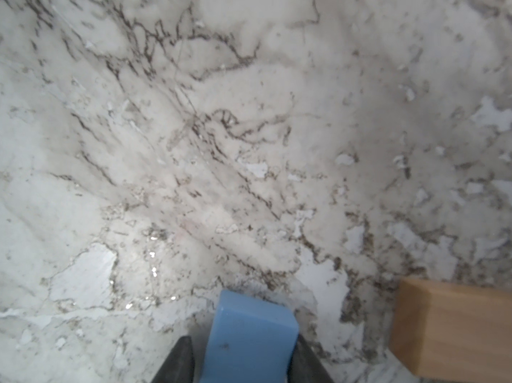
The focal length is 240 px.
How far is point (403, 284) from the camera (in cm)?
9.4
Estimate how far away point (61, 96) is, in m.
0.093
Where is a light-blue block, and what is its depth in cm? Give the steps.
Position in the image: (253, 337)
Opposite edges: (204, 359), (284, 381)
Apparent size = sqrt((284 - 204)^2 + (381 - 359)^2) = 83 px
Real size: about 2.8 cm
Distance from the camera = focal length * real size / apparent size = 240 * 2.8 / 83 = 8.1 cm
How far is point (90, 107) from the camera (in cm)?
9.3
